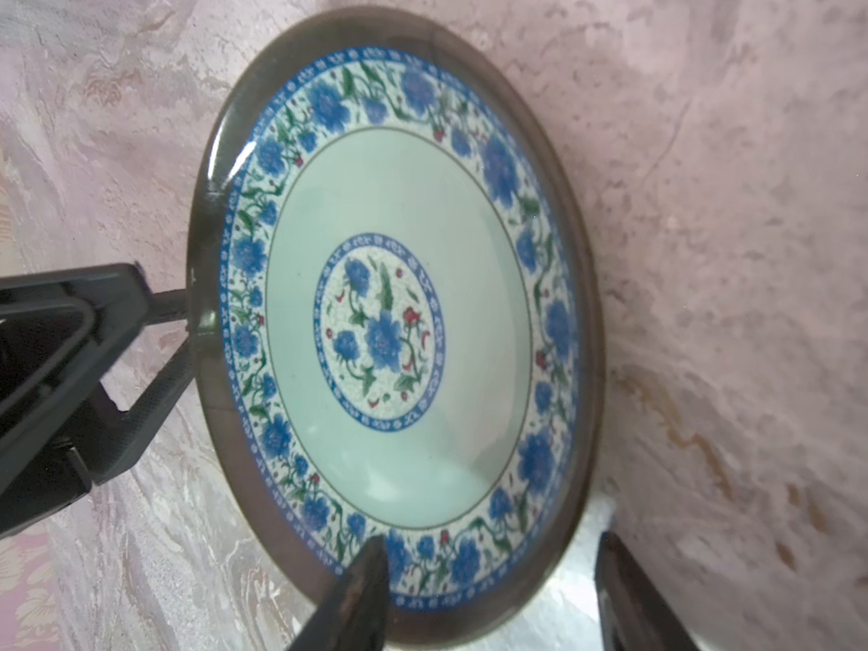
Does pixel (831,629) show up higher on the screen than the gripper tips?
no
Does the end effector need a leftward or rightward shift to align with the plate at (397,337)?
left
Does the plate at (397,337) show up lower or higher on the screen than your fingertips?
higher
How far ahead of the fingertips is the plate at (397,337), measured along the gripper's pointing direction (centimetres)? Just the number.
4.4
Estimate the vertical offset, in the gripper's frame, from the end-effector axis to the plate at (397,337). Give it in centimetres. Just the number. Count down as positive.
-2.7
